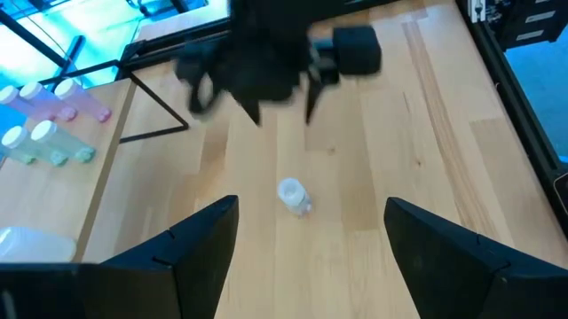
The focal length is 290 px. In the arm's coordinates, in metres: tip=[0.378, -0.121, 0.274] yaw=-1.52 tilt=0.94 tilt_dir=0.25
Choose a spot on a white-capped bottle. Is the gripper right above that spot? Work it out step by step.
White-capped bottle: at (50, 136)
Going straight down, the gripper lands at: (358, 301)
Gap right in the picture ~ -0.310 m
Gap up in the picture ~ 0.158 m
Picture right, in the arm's axes = (cos(yaw), sin(yaw)) = (cos(-1.52), sin(-1.52)) = (0.051, -0.999)
Picture up, in the arm's axes = (-sin(yaw), cos(yaw)) = (0.999, 0.051)
Move = gap right * picture right + gap up * picture up = -0.310 * (0.051, -0.999) + 0.158 * (0.999, 0.051) = (0.142, 0.318) m
Target = tip + move = (0.378, -0.121) + (0.142, 0.318) = (0.520, 0.197) m
Length of the move = sqrt(0.142**2 + 0.318**2) = 0.348 m
Lined up (within 0.02 m)? 0.348 >= 0.02, so no
